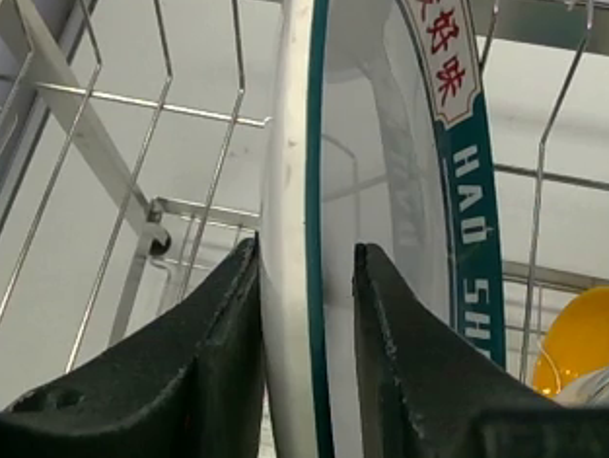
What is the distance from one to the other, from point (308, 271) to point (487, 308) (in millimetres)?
174

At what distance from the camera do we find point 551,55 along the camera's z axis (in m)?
0.69

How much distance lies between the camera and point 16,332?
0.61 metres

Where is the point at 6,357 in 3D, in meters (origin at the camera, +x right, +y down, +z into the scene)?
(-0.227, 0.097, 0.602)

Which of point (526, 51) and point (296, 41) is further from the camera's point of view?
point (526, 51)

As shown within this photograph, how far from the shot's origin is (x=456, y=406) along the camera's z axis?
76mm

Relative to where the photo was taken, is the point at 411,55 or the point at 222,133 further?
the point at 222,133

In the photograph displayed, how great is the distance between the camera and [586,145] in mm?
657

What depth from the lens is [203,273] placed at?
0.12m

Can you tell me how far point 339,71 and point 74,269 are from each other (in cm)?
49.2

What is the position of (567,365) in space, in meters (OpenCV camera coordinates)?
(0.179, 0.092, 0.517)

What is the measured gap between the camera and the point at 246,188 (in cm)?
64.2

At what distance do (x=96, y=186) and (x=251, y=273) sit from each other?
556 millimetres

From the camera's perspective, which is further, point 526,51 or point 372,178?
point 526,51

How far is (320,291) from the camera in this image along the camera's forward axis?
0.11 m

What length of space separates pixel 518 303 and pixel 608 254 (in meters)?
0.09

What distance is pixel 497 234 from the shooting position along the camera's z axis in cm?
27.0

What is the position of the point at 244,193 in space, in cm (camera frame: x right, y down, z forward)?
(-5.0, -3.0, 64.0)

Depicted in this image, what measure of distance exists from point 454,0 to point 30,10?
0.646ft

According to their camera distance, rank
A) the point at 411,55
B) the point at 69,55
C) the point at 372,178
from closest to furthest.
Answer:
1. the point at 372,178
2. the point at 411,55
3. the point at 69,55

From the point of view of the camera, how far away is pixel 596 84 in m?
0.68

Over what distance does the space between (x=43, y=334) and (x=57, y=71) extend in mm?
293

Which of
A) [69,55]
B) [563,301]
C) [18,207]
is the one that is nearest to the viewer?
[563,301]
